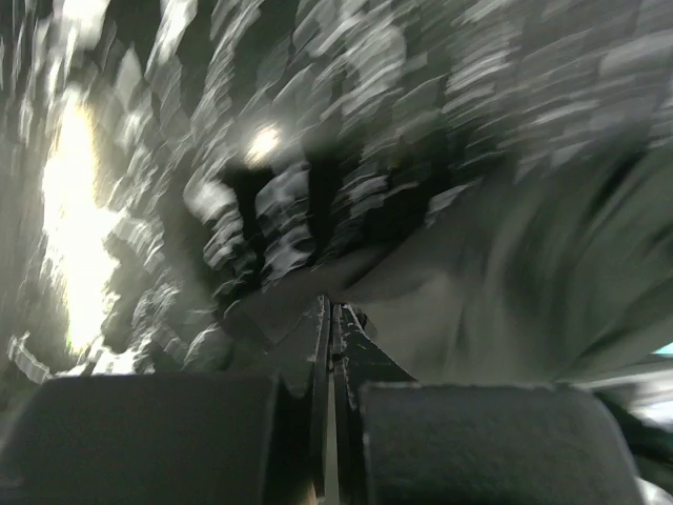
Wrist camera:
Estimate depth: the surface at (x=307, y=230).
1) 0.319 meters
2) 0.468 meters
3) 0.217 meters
1) 0.319 meters
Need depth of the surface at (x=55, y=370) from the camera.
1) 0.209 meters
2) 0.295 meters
2) 0.295 meters
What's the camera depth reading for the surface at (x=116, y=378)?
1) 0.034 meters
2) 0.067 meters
1) 0.034 meters
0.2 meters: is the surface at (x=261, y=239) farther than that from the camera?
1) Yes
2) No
1) Yes
